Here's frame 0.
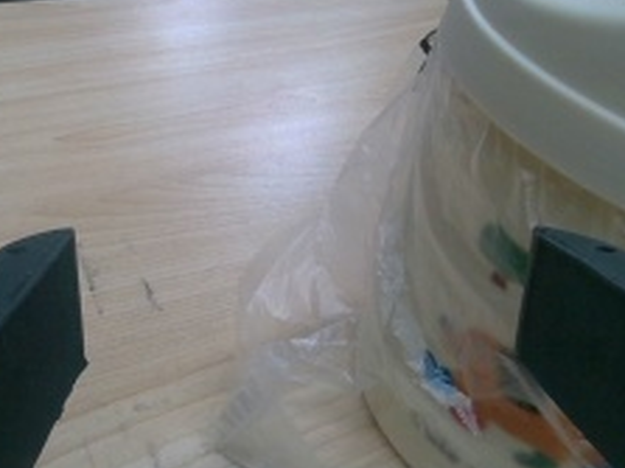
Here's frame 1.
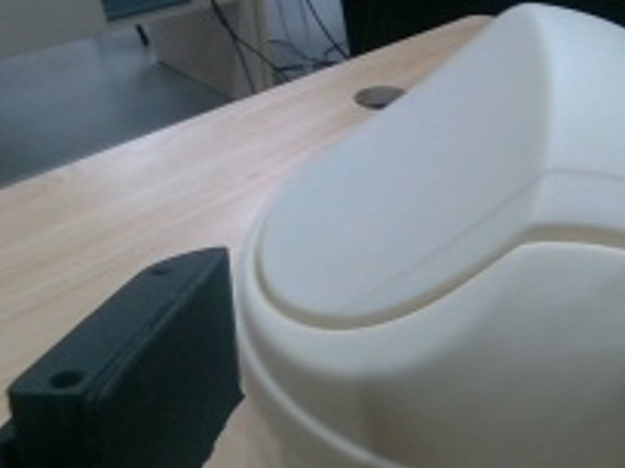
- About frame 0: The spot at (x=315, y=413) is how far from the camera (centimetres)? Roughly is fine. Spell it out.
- twenty-two centimetres
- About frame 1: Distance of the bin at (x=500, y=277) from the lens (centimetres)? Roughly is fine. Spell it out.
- eleven centimetres
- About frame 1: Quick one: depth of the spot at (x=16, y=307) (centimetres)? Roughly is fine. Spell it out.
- thirty-nine centimetres
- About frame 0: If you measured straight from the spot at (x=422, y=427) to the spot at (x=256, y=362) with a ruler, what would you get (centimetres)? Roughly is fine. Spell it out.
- six centimetres
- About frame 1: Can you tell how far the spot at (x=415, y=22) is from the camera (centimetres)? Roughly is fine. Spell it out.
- one hundred sixty-three centimetres
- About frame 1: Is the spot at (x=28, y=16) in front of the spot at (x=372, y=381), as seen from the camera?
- no
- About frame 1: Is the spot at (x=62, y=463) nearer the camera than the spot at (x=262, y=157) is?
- yes
